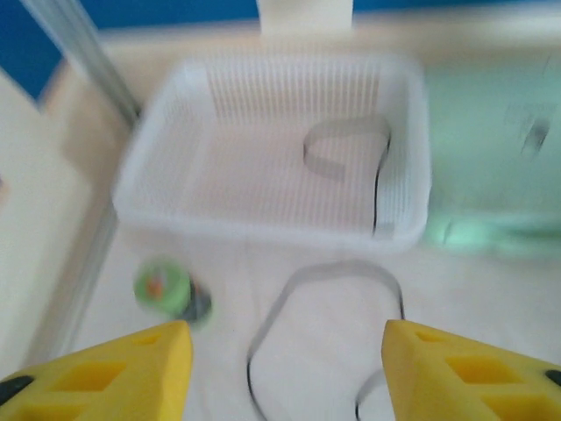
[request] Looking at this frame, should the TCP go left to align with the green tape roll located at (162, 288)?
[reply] yes
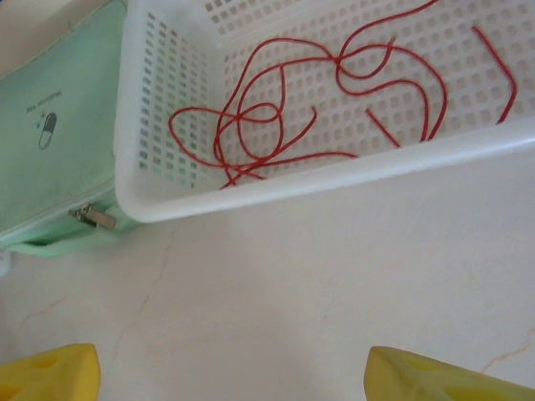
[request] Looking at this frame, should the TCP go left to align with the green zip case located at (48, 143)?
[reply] yes
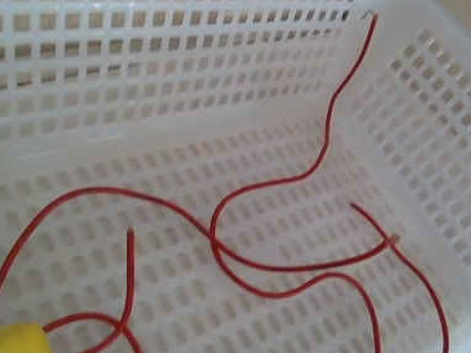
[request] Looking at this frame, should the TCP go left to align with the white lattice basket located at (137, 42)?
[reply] yes
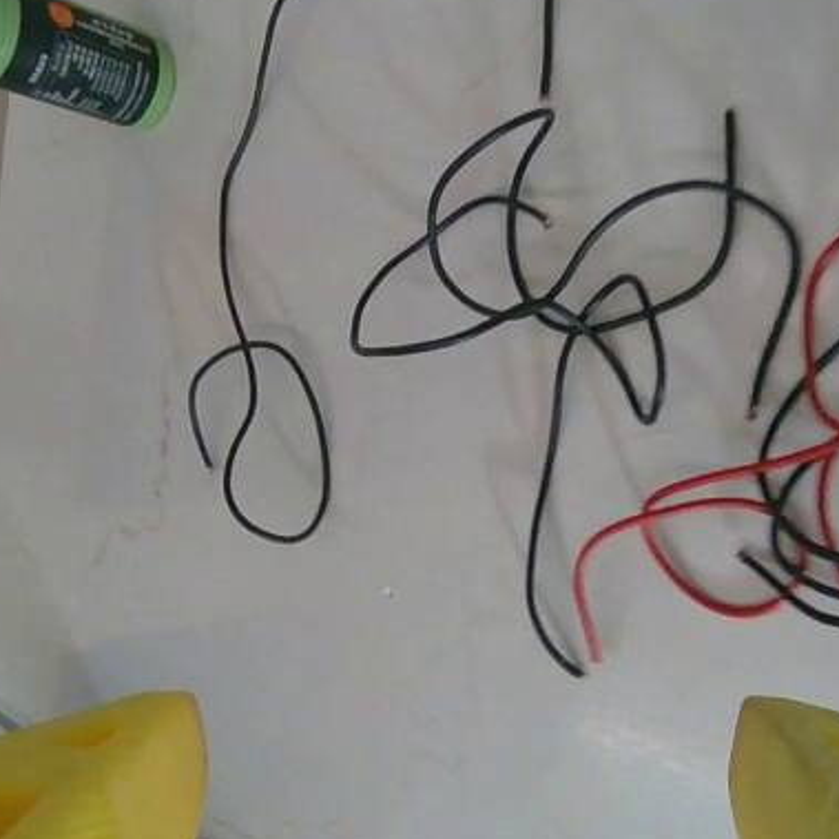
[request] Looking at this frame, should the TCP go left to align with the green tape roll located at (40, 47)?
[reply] yes
